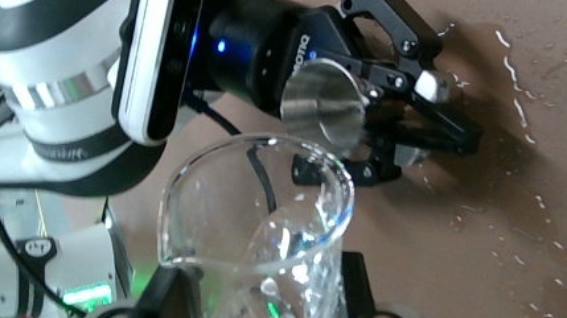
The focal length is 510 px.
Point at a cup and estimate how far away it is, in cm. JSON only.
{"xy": [251, 235], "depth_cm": 15.4}
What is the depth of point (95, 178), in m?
0.31
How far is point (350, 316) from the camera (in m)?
0.12
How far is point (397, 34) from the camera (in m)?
0.22
